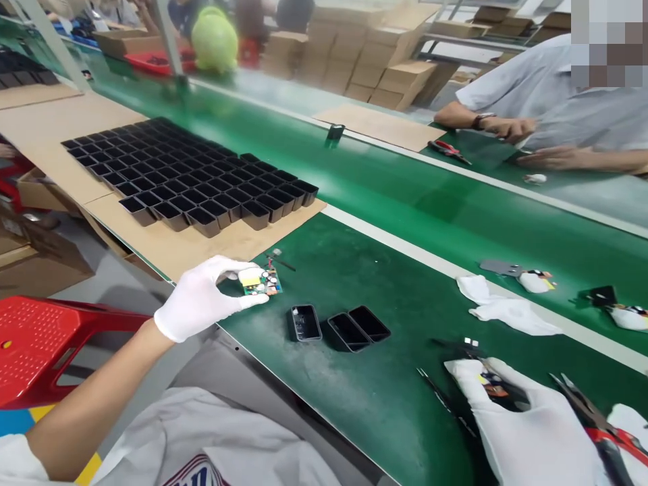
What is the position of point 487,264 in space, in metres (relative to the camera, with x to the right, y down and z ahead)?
(0.292, 0.053, 0.522)

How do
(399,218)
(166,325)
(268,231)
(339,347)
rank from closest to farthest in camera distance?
(166,325), (339,347), (268,231), (399,218)

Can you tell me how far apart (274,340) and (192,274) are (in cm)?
18.3

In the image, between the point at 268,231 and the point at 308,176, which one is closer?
the point at 268,231

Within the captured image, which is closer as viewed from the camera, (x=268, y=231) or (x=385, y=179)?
(x=268, y=231)

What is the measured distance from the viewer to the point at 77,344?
45.0 cm

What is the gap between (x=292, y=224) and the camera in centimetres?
46.4

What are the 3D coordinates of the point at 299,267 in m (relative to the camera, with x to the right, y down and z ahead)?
(-0.044, 0.057, 0.405)

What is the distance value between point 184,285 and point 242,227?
0.692 feet

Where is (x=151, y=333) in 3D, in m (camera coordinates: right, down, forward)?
(-0.202, 0.145, 0.225)

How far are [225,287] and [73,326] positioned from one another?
538mm

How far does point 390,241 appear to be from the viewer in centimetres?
49.9

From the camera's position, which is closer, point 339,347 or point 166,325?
point 166,325

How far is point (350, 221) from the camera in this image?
0.51 m

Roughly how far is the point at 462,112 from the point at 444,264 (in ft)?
2.77

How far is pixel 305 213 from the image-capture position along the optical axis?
489mm

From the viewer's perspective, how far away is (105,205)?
1.229 feet

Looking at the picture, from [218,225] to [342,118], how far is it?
0.77 m

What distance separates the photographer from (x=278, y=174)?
0.48 m

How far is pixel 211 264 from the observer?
268mm

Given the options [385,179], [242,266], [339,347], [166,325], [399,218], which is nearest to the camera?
[166,325]

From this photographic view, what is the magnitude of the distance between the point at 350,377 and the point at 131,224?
0.50 m

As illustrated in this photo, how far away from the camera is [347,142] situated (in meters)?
0.76
